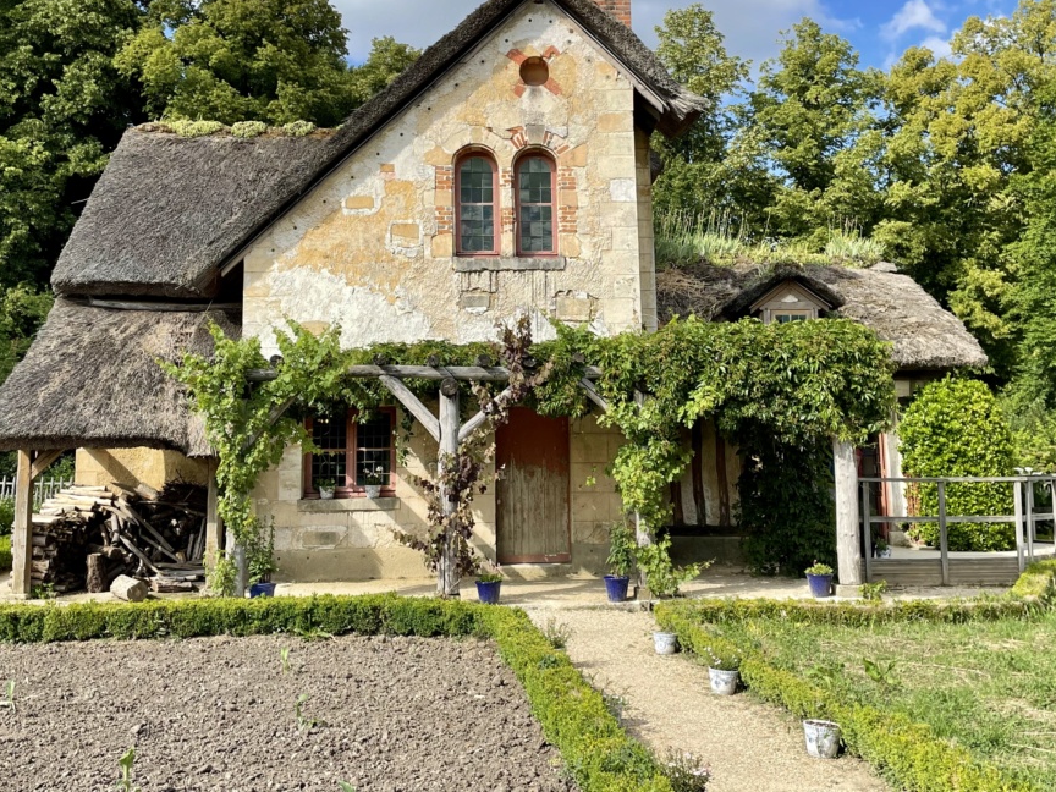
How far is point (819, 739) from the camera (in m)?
5.83
